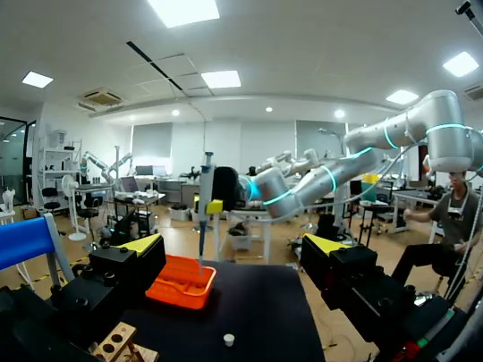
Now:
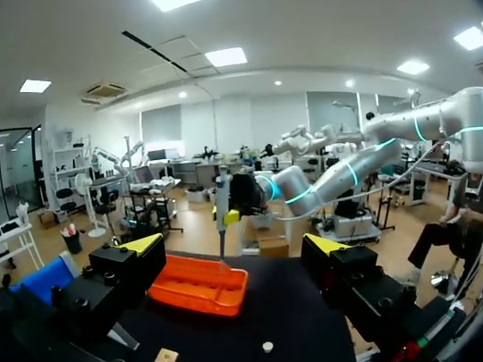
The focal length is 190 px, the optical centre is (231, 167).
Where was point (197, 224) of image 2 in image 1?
[178, 241]
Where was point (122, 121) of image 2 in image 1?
[115, 131]
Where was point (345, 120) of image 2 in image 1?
[330, 147]
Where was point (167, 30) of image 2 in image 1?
[169, 47]
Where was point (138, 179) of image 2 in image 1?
[123, 188]
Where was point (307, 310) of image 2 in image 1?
[275, 311]
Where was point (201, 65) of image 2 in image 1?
[196, 85]
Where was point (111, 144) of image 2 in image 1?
[101, 153]
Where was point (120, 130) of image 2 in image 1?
[111, 140]
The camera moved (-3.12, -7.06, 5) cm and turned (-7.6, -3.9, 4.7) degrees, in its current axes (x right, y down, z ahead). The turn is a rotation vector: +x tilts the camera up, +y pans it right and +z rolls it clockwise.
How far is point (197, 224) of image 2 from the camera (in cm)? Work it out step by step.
Same point in image 1: (178, 241)
Lens distortion: too large to triangulate
Depth ≈ 276.7 cm
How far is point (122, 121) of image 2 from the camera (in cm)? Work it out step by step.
Same point in image 1: (115, 131)
Lens distortion: too large to triangulate
Depth ≈ 536.4 cm
